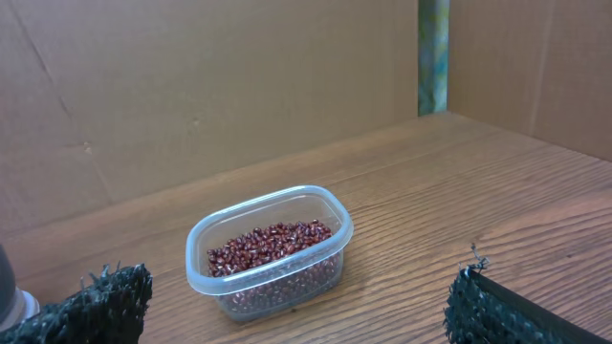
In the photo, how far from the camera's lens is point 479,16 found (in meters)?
0.558

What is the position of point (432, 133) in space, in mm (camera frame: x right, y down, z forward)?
(250, -72, 600)

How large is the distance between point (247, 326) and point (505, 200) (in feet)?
1.111

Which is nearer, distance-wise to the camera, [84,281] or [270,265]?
[270,265]

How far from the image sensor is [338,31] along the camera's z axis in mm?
580

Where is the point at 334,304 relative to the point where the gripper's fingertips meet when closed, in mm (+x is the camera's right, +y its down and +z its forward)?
(30, 94, 203)

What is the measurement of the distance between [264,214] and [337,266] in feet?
0.345

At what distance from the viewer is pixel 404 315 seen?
27.3 cm

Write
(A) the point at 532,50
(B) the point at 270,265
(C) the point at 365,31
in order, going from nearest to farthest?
(B) the point at 270,265 < (A) the point at 532,50 < (C) the point at 365,31

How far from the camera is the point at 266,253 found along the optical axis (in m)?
0.308

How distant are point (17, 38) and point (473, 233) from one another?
2.211 feet

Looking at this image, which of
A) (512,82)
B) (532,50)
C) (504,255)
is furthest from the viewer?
(512,82)

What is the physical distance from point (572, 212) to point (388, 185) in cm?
21.3

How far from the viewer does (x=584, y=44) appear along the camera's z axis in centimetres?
41.1

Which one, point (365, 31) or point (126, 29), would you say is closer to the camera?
point (126, 29)

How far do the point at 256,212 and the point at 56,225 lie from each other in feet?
1.427

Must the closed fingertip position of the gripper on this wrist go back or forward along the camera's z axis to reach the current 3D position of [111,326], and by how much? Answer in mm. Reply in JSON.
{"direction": "back", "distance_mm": 17}

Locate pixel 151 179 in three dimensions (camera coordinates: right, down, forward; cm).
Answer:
(-28.8, 1.6, 58.6)

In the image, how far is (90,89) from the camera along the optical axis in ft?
1.655

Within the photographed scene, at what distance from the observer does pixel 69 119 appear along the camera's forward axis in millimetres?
512

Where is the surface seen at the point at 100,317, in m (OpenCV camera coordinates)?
(-0.048, 0.035, 0.072)

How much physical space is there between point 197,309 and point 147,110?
1.212 feet

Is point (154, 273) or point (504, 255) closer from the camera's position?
point (504, 255)

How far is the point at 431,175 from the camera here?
468 mm

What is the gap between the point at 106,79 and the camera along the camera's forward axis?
50.6cm

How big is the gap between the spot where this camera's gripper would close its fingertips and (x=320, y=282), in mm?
214

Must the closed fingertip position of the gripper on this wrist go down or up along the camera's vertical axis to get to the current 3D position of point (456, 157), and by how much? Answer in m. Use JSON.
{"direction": "up", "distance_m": 0.057}
